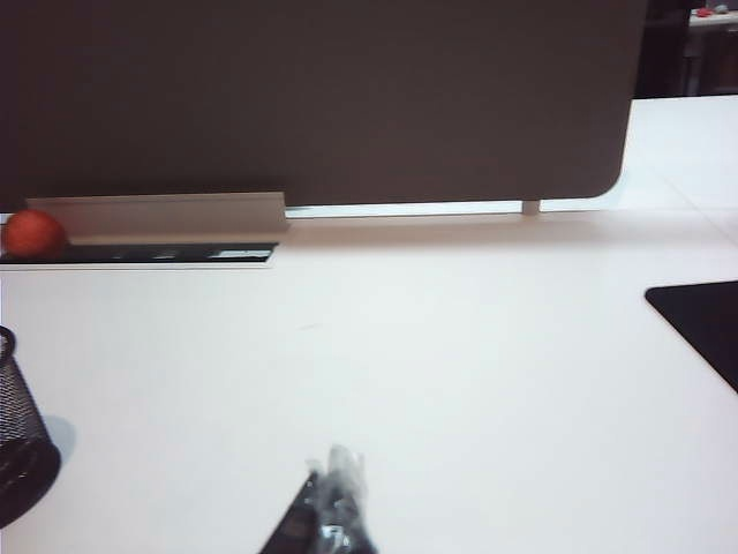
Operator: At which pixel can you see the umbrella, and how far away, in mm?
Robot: I can't spot any umbrella.
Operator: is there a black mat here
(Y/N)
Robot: Y
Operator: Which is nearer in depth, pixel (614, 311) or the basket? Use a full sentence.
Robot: Pixel (614, 311) and the basket differ in depth, and the closer of them is the basket.
